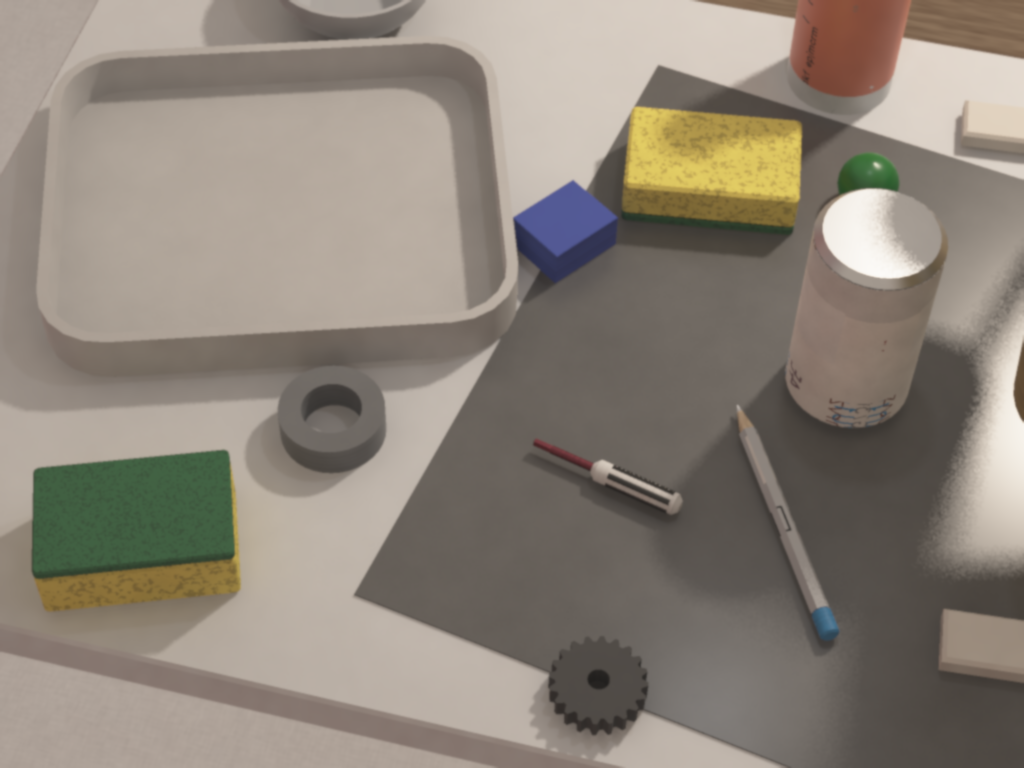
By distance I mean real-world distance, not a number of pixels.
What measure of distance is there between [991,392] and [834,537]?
0.434 feet

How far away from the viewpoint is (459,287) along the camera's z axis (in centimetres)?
111.1

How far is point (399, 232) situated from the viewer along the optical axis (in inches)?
44.68

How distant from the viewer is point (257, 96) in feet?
3.934

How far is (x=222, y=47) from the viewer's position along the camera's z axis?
118.6 centimetres

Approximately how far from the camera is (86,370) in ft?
3.519

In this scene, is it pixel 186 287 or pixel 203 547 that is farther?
pixel 186 287

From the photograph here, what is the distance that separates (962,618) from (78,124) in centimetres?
58.4

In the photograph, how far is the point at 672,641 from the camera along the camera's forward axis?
0.980m

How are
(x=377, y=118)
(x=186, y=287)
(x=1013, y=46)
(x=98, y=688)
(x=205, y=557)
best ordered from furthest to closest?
1. (x=98, y=688)
2. (x=1013, y=46)
3. (x=377, y=118)
4. (x=186, y=287)
5. (x=205, y=557)

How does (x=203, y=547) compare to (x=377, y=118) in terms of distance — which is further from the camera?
(x=377, y=118)

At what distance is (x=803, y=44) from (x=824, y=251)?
0.808 feet

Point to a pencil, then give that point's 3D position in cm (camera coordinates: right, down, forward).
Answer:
[787,530], at (13.9, 7.4, 100.9)

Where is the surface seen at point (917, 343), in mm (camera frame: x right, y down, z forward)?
(206, -21, 1016)

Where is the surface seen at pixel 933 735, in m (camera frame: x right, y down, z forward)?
(0.200, 0.167, 0.951)

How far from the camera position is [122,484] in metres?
0.988

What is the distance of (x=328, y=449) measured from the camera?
1025mm

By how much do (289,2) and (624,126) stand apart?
21.4cm
